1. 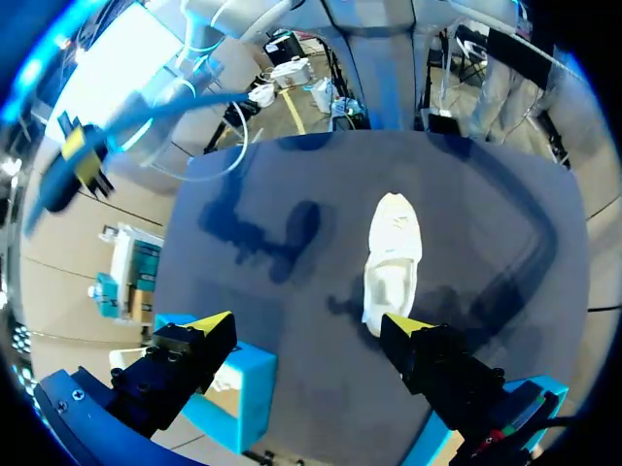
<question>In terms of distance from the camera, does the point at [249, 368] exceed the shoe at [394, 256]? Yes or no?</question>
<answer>Yes.</answer>
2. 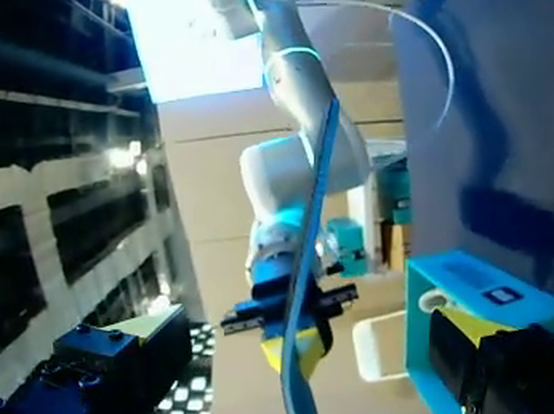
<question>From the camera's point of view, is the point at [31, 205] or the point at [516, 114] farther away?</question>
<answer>The point at [31, 205].</answer>
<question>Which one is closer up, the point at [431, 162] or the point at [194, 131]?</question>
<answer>The point at [431, 162].</answer>
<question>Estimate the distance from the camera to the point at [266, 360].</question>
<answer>99.7 inches.</answer>
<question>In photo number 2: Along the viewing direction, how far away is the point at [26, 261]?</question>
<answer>139.4 inches.</answer>
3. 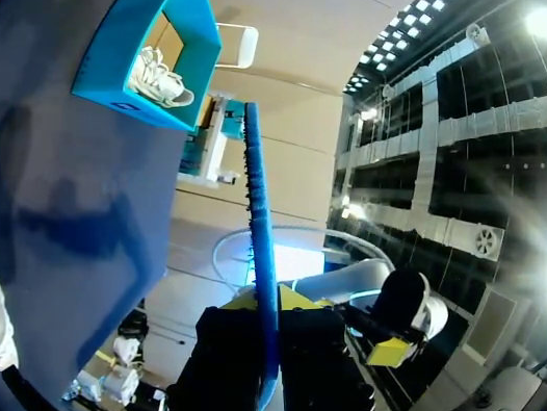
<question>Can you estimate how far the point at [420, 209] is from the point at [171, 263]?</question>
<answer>183.4 inches.</answer>
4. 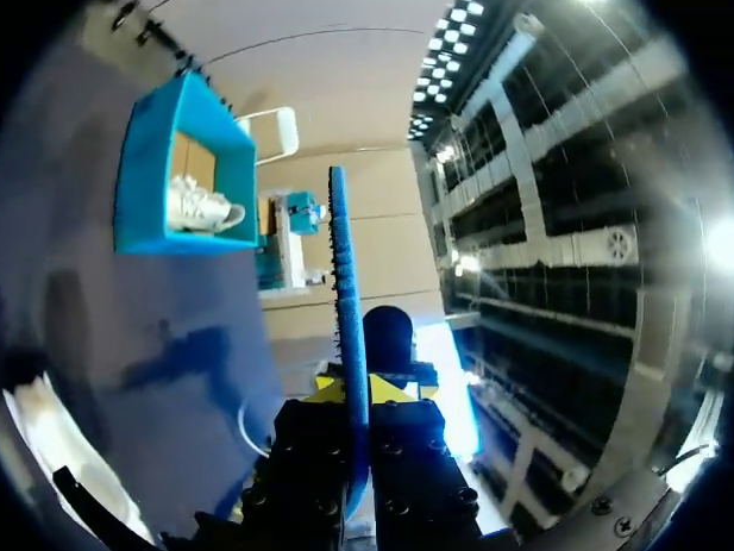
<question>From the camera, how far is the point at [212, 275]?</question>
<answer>23.3 inches.</answer>
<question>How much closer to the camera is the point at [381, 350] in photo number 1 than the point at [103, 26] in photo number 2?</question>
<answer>175.8 inches.</answer>
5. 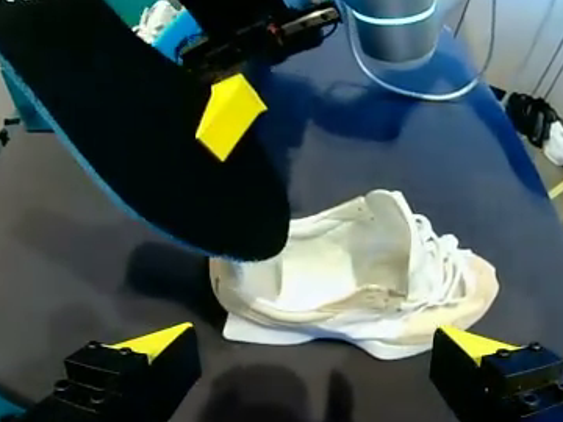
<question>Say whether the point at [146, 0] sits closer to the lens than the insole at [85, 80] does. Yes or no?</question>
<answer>No.</answer>
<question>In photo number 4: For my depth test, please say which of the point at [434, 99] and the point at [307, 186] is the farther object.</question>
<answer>The point at [434, 99].</answer>
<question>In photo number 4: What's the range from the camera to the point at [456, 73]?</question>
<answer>156.1 inches.</answer>
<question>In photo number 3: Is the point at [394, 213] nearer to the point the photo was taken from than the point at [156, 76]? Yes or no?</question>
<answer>No.</answer>
